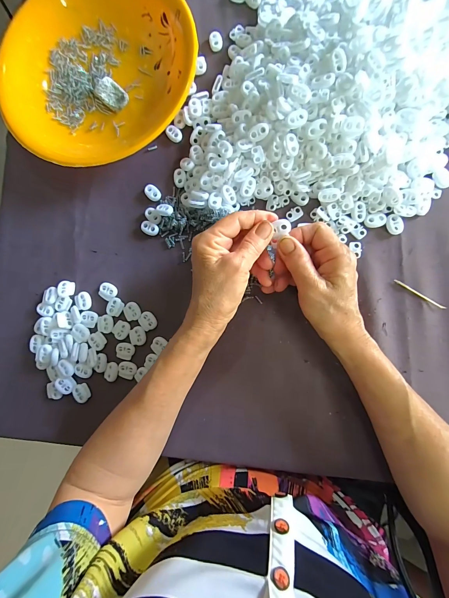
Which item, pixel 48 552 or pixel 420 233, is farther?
pixel 420 233

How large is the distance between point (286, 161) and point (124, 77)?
0.24m

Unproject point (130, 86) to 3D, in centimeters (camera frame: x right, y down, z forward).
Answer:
(-11.7, -26.7, 33.9)

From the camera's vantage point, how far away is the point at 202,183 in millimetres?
305

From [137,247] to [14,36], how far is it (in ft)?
1.01

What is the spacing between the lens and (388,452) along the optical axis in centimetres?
25.9

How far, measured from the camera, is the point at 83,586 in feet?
0.59

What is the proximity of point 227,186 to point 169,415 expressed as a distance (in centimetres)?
25.2

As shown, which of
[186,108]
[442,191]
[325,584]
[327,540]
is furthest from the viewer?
[186,108]

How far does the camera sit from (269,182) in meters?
0.30

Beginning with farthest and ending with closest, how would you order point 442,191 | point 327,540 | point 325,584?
point 442,191
point 327,540
point 325,584

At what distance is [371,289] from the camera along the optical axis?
29.2 cm

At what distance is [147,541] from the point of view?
236mm

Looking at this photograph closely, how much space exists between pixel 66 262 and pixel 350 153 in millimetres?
348

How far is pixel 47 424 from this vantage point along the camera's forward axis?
0.32 metres

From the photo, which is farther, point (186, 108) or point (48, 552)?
point (186, 108)

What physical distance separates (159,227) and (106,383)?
0.20 metres

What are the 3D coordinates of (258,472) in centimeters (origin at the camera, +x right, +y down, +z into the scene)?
(3.8, 19.5, 30.3)

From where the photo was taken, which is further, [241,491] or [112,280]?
[112,280]

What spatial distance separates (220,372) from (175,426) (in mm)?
76

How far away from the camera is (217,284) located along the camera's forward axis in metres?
0.23

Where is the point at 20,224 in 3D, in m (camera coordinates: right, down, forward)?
(-0.261, -0.096, 0.346)

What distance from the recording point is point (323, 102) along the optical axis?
272 millimetres
